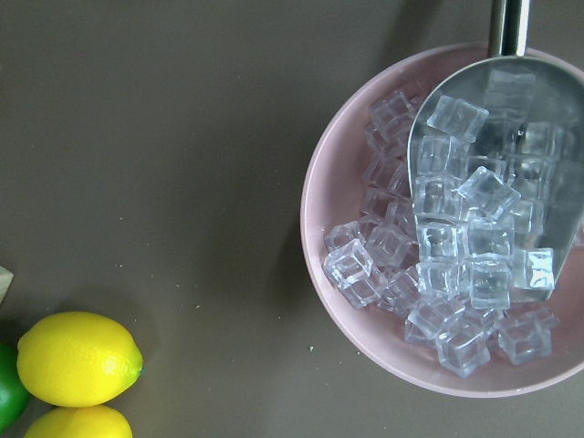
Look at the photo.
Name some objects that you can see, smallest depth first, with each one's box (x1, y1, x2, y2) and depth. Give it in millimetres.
- clear ice cube: [513, 248, 555, 290], 242 mm
- metal ice scoop: [408, 0, 584, 278], 244 mm
- clear ice cube: [458, 167, 521, 220], 245 mm
- clear ice cube: [470, 260, 511, 309], 246 mm
- clear ice cube: [468, 216, 515, 259], 247 mm
- clear ice cube: [427, 95, 489, 143], 249 mm
- clear ice cube: [417, 222, 468, 261], 254 mm
- clear ice cube: [413, 176, 461, 221], 254 mm
- clear ice cube: [497, 318, 551, 365], 258 mm
- clear ice cube: [435, 323, 490, 378], 259 mm
- clear ice cube: [408, 297, 464, 339], 261 mm
- clear ice cube: [323, 239, 373, 289], 272 mm
- clear ice cube: [377, 270, 420, 318], 277 mm
- clear ice cube: [340, 266, 388, 309], 279 mm
- clear ice cube: [365, 224, 414, 268], 281 mm
- clear ice cube: [324, 221, 365, 252], 291 mm
- pink bowl: [300, 44, 584, 398], 293 mm
- yellow lemon: [16, 311, 142, 407], 303 mm
- green lime: [0, 344, 29, 433], 323 mm

